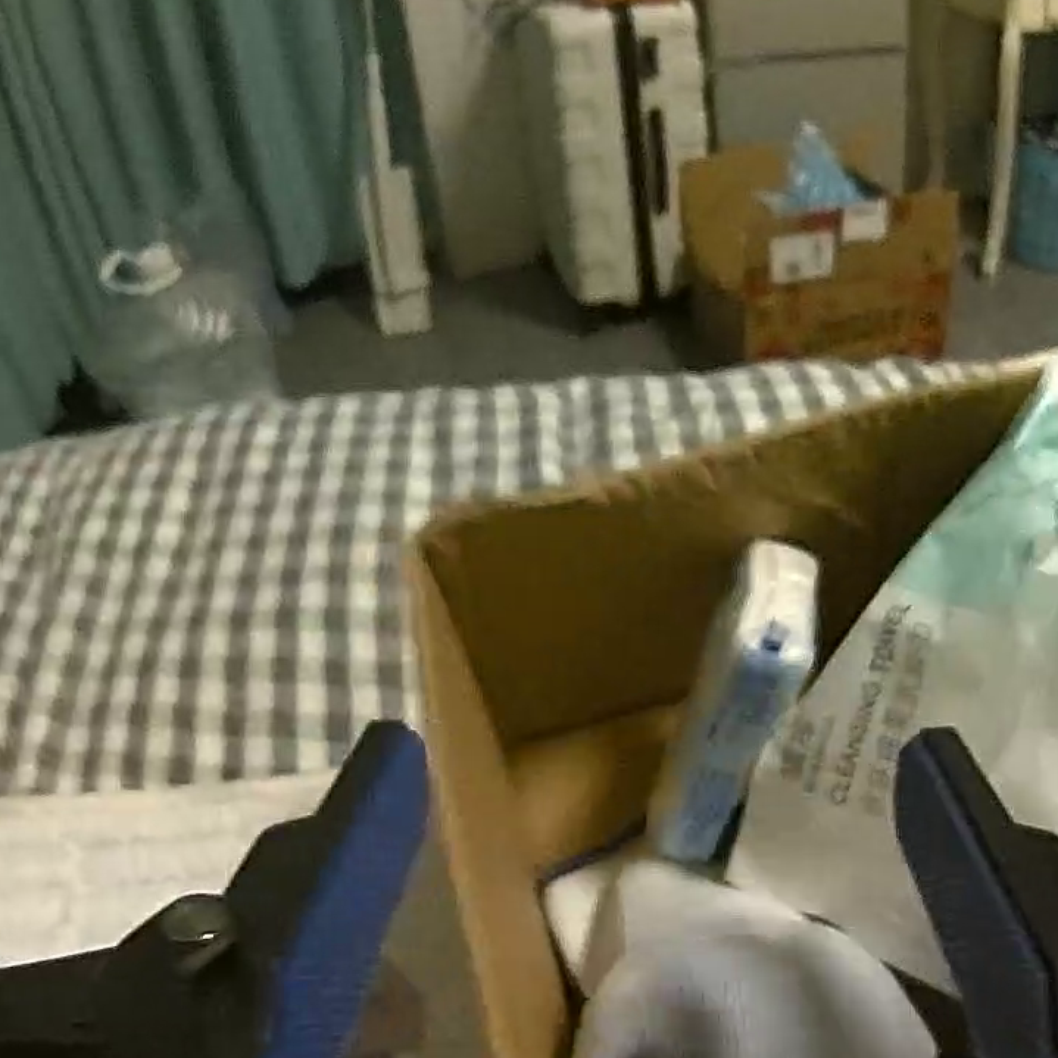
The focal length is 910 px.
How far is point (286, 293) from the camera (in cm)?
202.9
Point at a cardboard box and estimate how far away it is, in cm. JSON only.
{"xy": [861, 281], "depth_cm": 144.0}
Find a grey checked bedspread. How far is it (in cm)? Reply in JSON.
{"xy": [174, 601], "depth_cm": 31.8}
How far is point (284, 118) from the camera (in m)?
1.75
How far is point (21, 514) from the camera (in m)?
0.36
